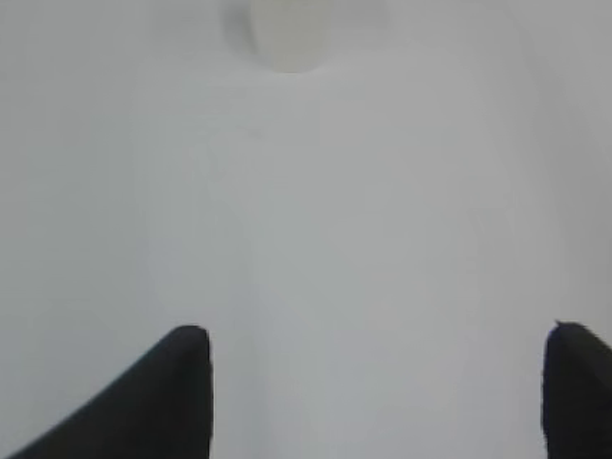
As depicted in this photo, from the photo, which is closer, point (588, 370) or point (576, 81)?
point (588, 370)

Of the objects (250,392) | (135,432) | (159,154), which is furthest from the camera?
(159,154)

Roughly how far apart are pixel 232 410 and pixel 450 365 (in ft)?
0.399

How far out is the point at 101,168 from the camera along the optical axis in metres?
0.473

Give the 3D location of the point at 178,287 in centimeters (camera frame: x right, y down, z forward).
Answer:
(-7.4, 3.4, 42.3)

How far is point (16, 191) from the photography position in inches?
18.17

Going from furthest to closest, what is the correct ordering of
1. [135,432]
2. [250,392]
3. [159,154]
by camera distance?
[159,154]
[250,392]
[135,432]

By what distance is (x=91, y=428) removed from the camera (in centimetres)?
9.0

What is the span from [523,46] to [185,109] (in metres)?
0.269

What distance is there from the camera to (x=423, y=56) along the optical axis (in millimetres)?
539

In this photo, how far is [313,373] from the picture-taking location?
393 mm

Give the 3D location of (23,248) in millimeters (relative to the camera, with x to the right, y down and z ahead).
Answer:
(-166, 11, 438)

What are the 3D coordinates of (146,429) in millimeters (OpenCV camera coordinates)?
(-20, 25, 94)

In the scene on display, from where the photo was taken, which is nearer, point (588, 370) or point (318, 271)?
point (588, 370)

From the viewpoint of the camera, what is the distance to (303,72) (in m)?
0.527

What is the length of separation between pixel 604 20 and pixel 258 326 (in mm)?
390

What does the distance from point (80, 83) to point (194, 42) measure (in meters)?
0.088

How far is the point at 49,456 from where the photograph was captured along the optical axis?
0.084 m

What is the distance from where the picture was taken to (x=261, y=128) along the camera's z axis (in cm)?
49.5

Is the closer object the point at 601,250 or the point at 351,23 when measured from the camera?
the point at 601,250

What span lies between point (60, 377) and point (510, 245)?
0.271 meters

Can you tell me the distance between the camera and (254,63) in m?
0.531

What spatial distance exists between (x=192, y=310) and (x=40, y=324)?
0.268 ft
